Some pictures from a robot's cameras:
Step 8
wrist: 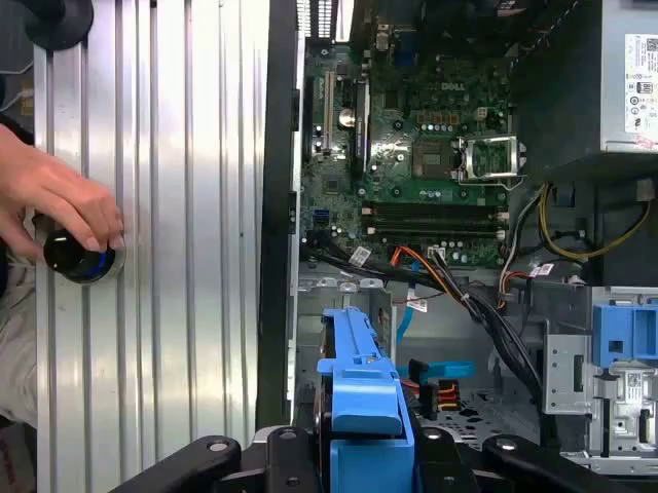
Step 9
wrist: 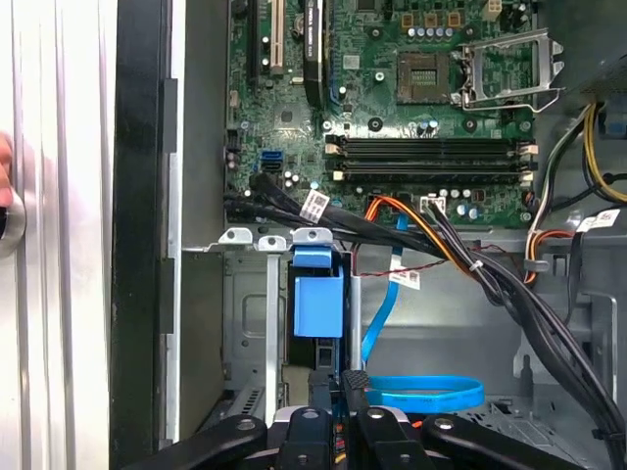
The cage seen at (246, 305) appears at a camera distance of 328 mm.
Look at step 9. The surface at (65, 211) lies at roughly 343 mm from the camera.
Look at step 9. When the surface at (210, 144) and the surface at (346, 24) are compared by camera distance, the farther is the surface at (346, 24).
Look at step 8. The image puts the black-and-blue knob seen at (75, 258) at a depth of 417 mm.
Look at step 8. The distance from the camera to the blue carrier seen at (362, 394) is 112 mm.
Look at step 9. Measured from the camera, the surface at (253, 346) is 327 mm away.
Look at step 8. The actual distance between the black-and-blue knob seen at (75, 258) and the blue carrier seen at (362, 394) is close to 408 mm.
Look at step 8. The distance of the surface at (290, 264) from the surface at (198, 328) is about 221 mm.
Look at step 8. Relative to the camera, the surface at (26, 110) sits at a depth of 514 mm.
